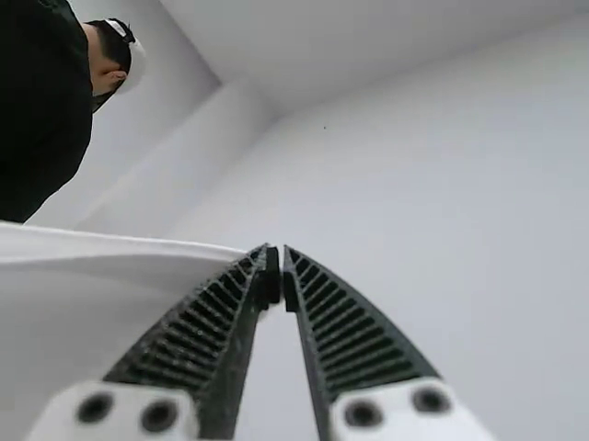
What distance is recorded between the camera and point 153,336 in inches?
3.71

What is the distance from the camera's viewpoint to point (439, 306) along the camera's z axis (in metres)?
0.345

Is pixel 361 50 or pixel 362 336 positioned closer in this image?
pixel 362 336

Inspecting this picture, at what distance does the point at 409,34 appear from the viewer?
716mm

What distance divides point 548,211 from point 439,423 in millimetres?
335

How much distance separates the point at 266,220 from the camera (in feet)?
2.225

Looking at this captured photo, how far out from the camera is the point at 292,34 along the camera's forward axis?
34.28 inches

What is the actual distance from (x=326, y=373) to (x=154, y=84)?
1.066 m

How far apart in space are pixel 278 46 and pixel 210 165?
31.8cm

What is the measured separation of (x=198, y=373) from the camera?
3.39 inches

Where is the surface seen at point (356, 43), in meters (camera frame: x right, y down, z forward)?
(0.127, -0.324, 0.794)

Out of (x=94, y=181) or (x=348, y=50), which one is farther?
(x=94, y=181)

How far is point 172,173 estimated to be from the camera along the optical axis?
0.976 metres

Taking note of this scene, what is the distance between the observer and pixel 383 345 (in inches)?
3.62

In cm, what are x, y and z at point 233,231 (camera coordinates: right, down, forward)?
(-9.9, 3.1, 73.4)

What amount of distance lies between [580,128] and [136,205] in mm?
823

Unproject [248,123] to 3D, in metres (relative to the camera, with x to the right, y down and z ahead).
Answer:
(-0.105, -0.233, 1.069)

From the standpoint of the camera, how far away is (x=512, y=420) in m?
0.250

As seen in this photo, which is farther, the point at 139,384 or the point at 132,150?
the point at 132,150

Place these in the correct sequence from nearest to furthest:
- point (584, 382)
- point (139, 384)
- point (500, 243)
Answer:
point (139, 384) < point (584, 382) < point (500, 243)

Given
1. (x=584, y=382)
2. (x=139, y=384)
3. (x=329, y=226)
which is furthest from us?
(x=329, y=226)

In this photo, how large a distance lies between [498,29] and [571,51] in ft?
0.498

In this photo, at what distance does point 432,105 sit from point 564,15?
7.96 inches
